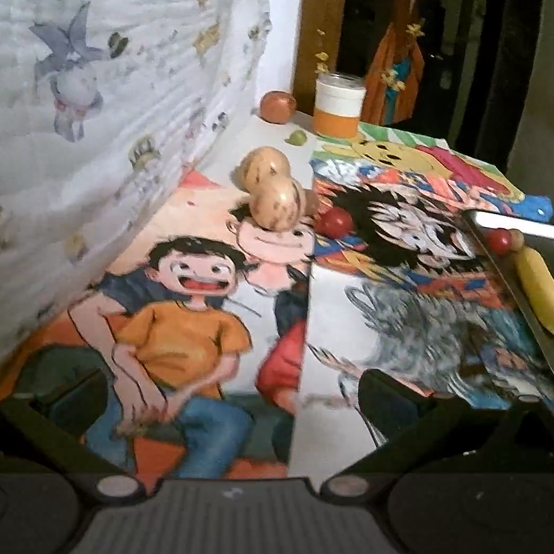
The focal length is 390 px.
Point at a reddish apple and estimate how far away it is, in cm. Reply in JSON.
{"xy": [278, 106], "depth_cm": 64.1}
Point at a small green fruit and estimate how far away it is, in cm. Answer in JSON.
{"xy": [296, 137], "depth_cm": 57.3}
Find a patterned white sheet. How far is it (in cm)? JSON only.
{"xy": [17, 95], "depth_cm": 12.5}
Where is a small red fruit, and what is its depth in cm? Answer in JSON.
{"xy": [499, 240], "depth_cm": 35.3}
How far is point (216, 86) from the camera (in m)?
0.399
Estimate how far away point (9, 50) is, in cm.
11.2
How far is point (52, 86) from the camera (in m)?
0.142
